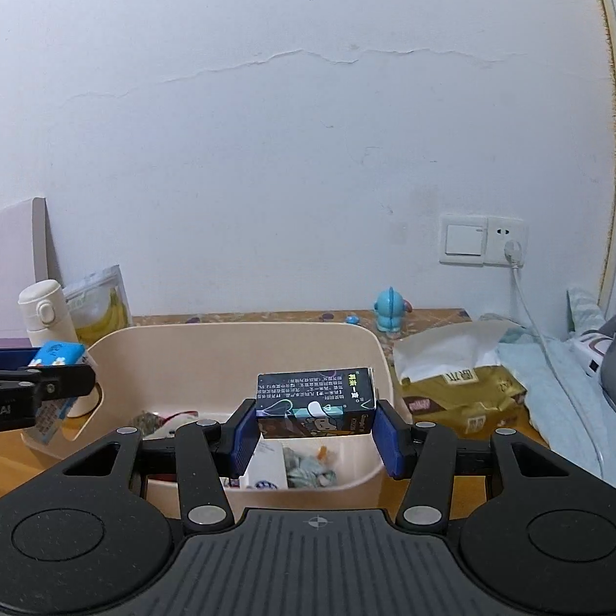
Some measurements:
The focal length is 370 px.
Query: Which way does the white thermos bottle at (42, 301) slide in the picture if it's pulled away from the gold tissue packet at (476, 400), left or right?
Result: left
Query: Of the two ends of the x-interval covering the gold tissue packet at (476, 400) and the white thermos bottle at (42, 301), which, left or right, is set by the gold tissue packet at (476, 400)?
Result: right
